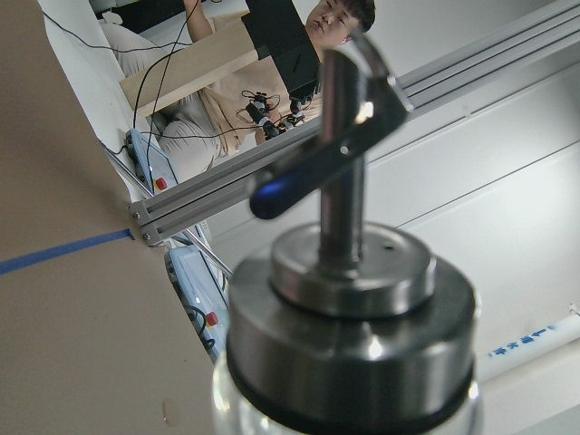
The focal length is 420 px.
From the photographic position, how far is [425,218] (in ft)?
8.230

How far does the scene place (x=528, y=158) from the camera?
247.5 cm

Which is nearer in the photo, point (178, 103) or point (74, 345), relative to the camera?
point (74, 345)

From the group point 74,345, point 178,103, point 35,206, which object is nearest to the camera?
point 74,345

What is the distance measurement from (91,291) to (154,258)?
176 millimetres

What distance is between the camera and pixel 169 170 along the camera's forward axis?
1.167 meters

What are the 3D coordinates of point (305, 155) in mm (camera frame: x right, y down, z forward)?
(5, -22, 149)

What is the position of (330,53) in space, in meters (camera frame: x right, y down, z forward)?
(0.014, -0.057, 0.145)

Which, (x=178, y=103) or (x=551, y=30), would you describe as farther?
(x=178, y=103)

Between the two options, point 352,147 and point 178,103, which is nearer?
point 352,147

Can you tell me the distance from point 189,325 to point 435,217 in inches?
84.65

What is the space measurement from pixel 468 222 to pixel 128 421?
244.9 cm

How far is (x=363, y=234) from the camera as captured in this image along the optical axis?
17.8 centimetres

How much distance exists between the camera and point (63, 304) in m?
0.374

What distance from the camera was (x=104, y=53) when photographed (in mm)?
1184

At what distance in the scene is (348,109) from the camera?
146 mm

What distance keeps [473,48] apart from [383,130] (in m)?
0.507

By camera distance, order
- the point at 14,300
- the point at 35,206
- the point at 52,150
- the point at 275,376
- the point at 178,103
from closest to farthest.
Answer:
the point at 275,376, the point at 14,300, the point at 35,206, the point at 52,150, the point at 178,103

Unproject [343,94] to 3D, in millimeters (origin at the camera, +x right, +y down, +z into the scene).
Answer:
(18, -42, 145)

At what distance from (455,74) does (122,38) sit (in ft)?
3.766

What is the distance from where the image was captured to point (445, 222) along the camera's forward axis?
250.9 centimetres

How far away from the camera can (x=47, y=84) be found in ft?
1.754

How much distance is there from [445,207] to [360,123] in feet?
8.267
